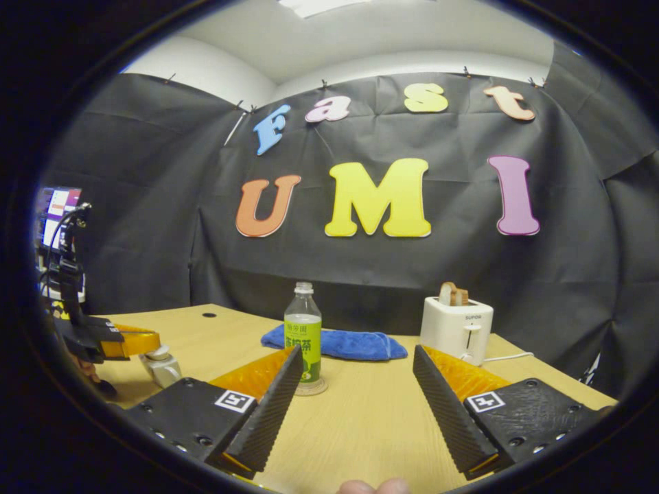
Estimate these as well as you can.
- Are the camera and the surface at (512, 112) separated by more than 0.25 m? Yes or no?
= yes
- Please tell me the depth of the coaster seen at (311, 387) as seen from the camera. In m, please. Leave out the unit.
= 0.316
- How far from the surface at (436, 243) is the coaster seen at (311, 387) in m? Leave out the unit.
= 0.535
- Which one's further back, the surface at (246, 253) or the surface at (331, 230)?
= surface at (246, 253)
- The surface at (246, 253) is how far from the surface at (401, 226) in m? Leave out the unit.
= 0.649
